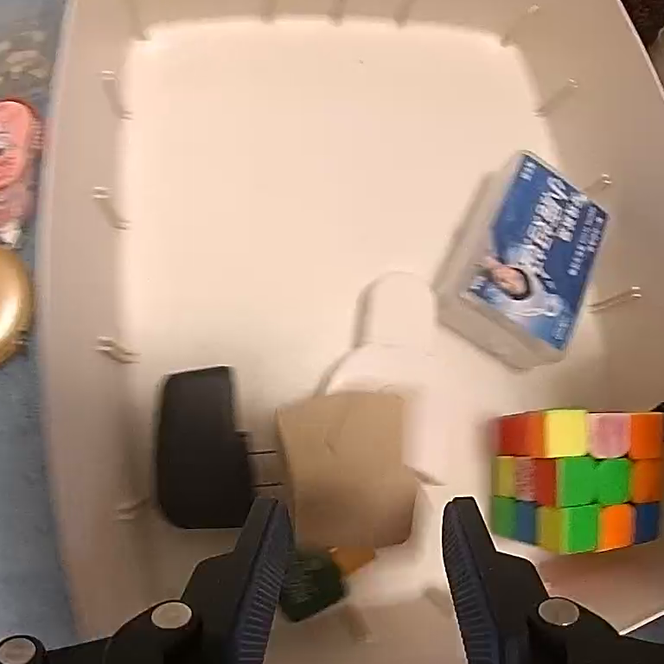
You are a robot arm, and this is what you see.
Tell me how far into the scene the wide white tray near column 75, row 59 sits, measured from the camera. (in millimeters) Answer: 142
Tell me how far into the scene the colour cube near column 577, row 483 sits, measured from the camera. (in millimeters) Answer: 184
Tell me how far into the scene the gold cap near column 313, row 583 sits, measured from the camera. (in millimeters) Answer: 175
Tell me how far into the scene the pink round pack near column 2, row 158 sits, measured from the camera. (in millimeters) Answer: 183
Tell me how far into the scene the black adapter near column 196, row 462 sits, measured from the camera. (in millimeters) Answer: 184
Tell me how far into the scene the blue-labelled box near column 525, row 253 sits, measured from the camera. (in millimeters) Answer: 215
